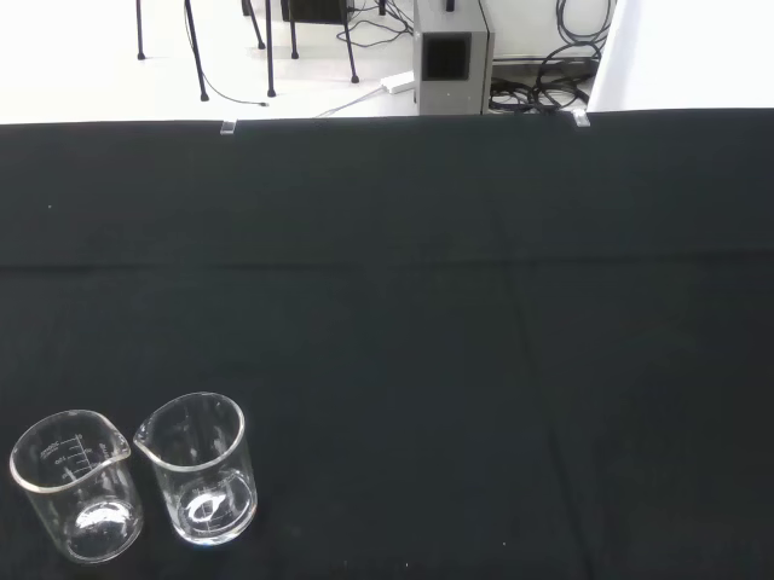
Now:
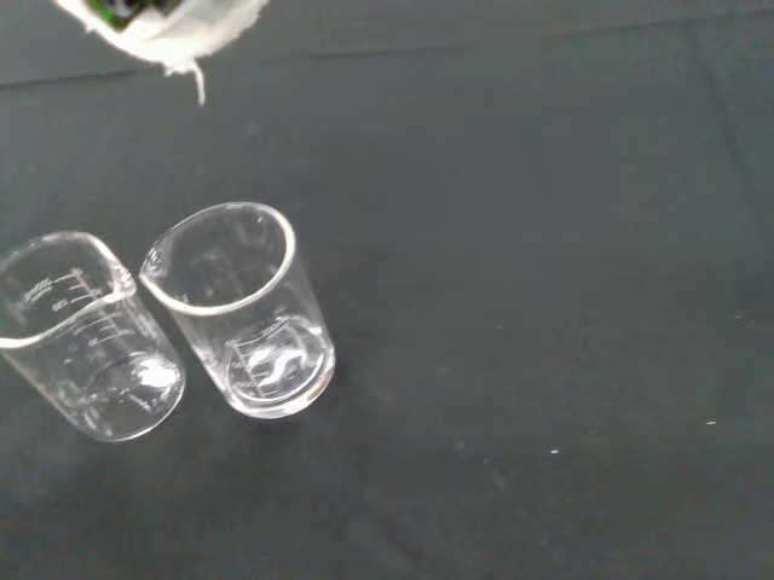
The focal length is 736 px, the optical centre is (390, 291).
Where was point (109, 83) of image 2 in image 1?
[73, 275]
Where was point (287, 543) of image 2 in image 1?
out of view
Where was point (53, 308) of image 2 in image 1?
[56, 462]
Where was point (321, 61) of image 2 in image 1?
[246, 269]
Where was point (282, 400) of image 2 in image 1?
[220, 532]
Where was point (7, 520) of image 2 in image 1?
out of view
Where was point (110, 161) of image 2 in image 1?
[77, 340]
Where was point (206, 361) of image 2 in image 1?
[170, 503]
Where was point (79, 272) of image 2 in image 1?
[79, 437]
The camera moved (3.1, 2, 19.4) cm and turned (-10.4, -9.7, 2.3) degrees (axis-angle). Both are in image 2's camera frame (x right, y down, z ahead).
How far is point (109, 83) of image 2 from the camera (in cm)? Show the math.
Same point in image 1: (73, 275)
Lens distortion: small
With the camera's turn undone = (73, 275) rotated by (10.4, 9.7, -2.3) degrees = (205, 154)
Shift in x = 205 - 109 = 96 px
Pixels from centre = 205 - 390 = -185 px
Depth = (focal length * move right - pixels from centre * move ahead) / shift = (736 * 3.1 - (-185) * 19.4) / 96 = (2281.6 - (-3589)) / 96 = 5870.6 / 96 = 61.2 cm
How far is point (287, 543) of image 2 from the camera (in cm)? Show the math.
Same point in image 1: out of view, so can't triangulate
Depth ≈ 34.1 cm
